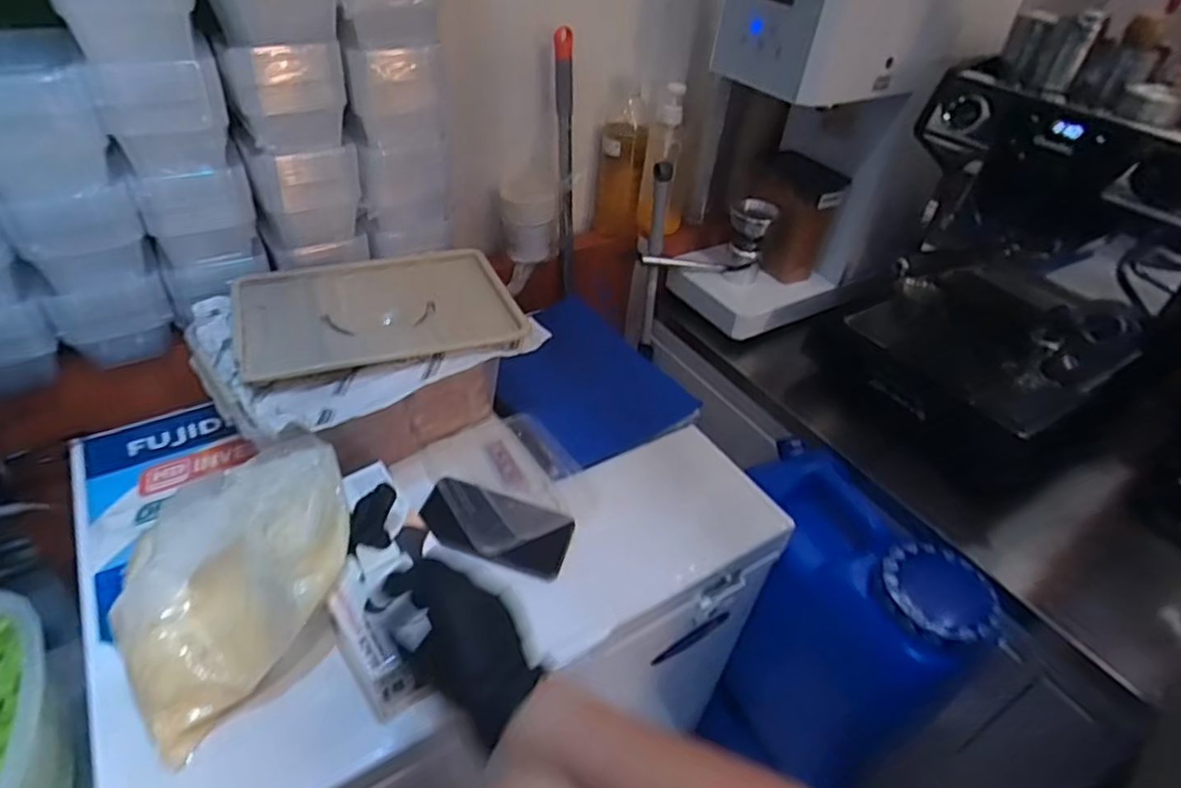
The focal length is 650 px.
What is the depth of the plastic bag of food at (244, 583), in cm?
59.5
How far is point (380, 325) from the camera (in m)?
0.76
